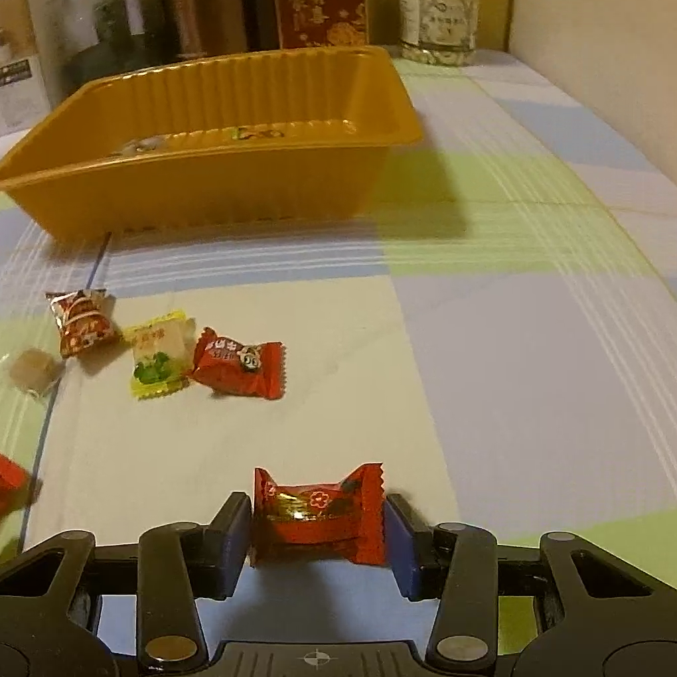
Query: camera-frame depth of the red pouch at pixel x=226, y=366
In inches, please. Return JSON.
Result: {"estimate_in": 7.8}
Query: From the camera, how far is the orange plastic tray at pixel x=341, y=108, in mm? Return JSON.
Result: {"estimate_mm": 375}
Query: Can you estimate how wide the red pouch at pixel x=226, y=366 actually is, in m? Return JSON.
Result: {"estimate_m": 0.021}
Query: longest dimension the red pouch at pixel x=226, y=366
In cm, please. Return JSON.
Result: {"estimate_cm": 3.9}
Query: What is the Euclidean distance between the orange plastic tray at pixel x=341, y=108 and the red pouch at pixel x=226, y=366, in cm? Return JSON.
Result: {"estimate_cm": 29.3}
